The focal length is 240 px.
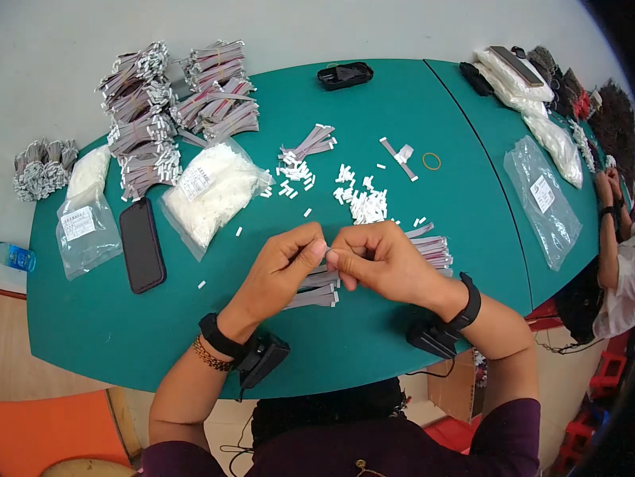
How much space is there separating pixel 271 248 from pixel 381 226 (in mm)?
105

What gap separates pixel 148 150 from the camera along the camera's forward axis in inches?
13.33

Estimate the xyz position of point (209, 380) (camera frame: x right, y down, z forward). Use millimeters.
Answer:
(-116, 163, 222)

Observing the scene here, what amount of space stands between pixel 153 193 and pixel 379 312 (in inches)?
16.06

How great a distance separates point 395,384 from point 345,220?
374 mm

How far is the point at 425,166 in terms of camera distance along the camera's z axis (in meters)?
0.364

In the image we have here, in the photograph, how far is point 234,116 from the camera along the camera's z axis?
0.355 meters

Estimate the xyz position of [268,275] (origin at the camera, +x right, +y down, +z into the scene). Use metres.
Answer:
(-0.044, 0.033, 0.214)

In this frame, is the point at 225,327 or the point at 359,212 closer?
the point at 225,327

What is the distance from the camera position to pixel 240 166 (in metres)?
0.347

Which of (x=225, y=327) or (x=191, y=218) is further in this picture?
(x=191, y=218)

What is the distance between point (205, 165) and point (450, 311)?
383mm

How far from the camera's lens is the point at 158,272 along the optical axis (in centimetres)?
31.4

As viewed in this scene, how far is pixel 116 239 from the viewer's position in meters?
0.333

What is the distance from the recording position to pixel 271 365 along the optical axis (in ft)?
0.801

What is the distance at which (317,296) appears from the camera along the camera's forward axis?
1.011ft

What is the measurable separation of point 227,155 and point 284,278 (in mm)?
243

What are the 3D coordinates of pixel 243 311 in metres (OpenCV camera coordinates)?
(-0.070, 0.071, 0.221)

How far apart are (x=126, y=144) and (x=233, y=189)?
22.1 cm

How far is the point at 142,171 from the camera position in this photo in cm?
31.5
